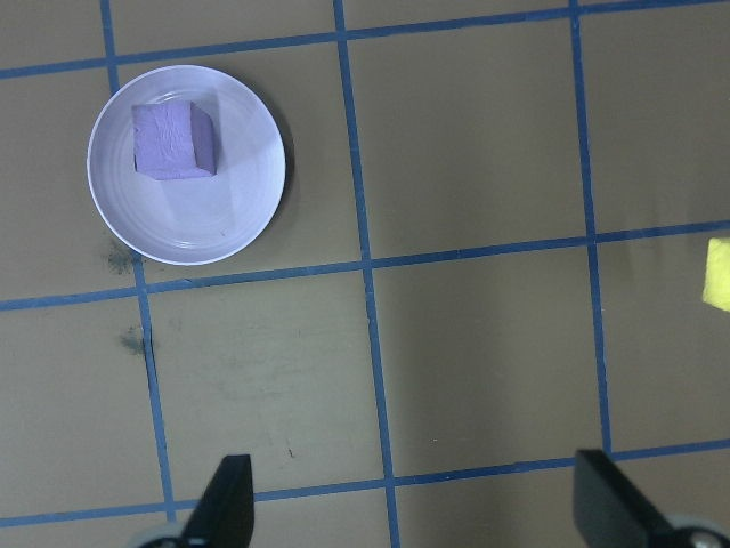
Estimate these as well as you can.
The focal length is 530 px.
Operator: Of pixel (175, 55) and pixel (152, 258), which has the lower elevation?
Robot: pixel (175, 55)
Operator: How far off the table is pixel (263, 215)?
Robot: 0.019 m
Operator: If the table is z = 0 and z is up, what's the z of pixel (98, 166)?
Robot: 0.022 m
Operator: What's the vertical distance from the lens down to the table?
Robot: 0.557 m
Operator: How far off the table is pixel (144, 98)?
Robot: 0.016 m
